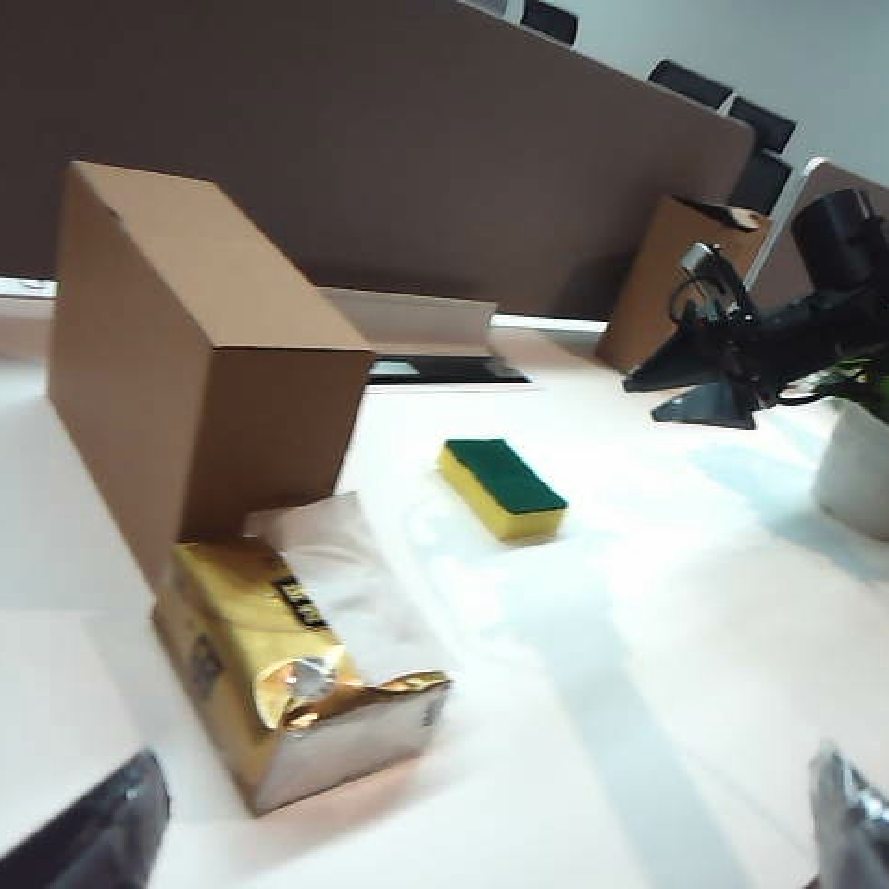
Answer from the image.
Roughly how long would you say the sponge is? No need to be exact.

Approximately 5 in.

Who's farther from the camera here, the tissue box near x=297, y=723 or the sponge?

The sponge.

If I drew a straight line from the sponge near x=486, y=471 to the tissue box near x=297, y=723, how long would it be? No need to be exact.

Approximately 14 in.

